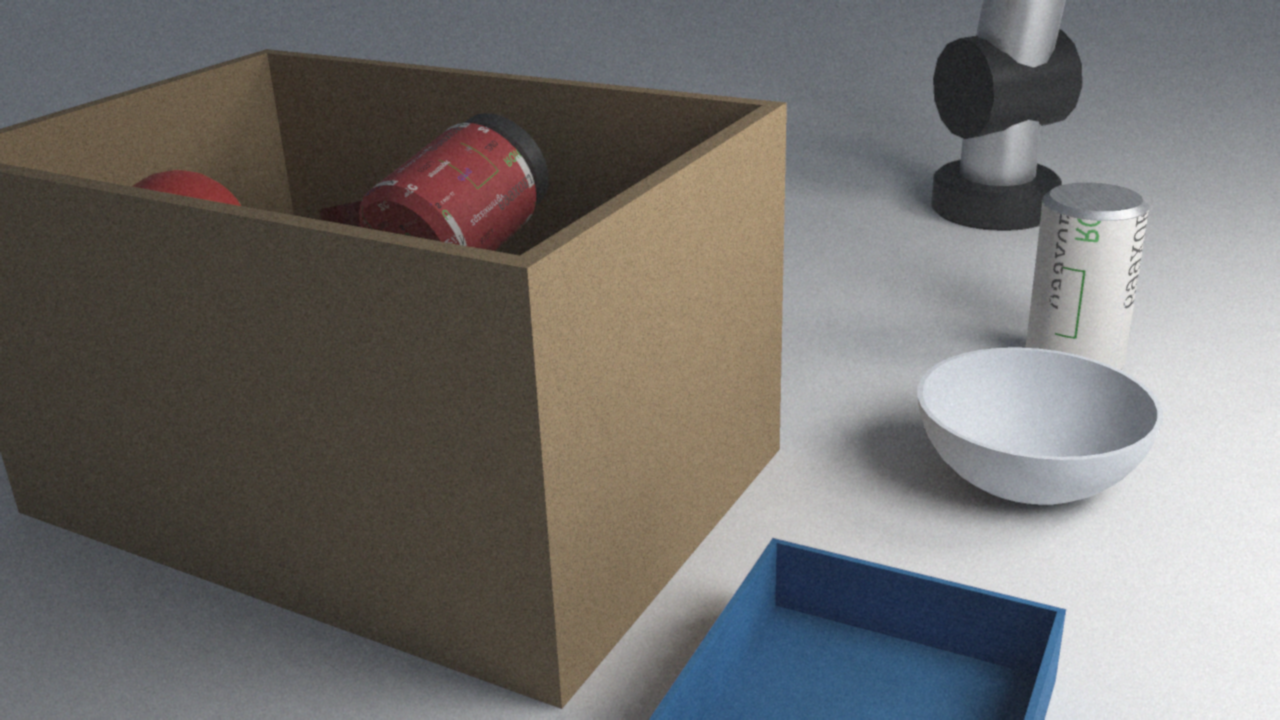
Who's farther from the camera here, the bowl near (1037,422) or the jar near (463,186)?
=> the bowl
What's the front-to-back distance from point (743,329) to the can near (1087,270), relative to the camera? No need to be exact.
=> 12 cm
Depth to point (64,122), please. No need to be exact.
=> 71 cm
